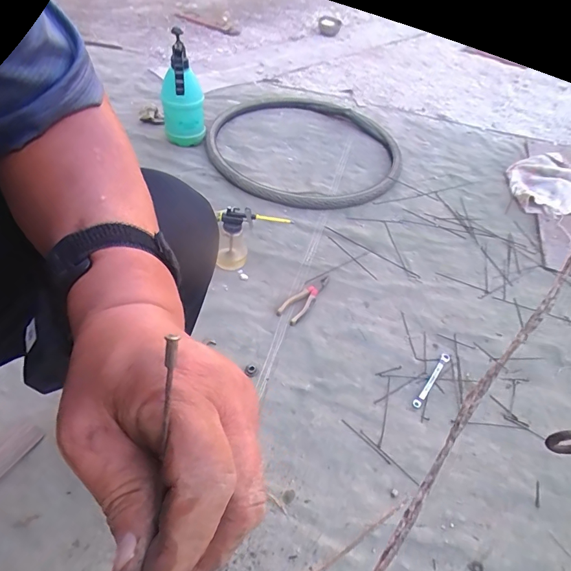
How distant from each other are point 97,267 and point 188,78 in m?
1.09

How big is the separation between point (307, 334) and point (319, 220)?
0.36m

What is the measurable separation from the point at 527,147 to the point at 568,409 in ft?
3.00

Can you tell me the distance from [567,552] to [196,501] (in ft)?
2.42

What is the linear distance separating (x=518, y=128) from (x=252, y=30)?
1498mm

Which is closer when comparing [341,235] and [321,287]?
[321,287]

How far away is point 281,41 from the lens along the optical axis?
6.642 ft

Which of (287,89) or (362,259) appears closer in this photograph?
(362,259)

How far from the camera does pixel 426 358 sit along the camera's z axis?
2.600 feet

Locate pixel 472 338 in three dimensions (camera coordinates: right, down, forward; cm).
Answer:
(40.3, 11.4, 84.2)

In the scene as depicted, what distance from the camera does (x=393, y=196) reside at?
3.715ft

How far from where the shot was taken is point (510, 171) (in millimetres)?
1192

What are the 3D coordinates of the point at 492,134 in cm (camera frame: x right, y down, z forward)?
(66.6, -48.6, 125.8)

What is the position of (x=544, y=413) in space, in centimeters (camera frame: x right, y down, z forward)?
(48.3, 23.9, 73.0)

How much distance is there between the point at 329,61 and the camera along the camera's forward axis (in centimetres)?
185.2

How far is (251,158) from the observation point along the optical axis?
1.24 metres

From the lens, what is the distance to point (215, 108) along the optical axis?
142.5 cm

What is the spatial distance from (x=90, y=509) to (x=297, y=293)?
0.54 meters

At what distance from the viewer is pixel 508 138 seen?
125.8 centimetres

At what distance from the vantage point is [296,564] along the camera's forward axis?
0.56 metres

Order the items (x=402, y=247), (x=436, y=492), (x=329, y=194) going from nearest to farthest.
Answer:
1. (x=436, y=492)
2. (x=402, y=247)
3. (x=329, y=194)

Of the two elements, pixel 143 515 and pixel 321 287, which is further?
pixel 321 287

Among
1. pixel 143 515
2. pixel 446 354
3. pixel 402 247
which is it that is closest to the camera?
pixel 143 515
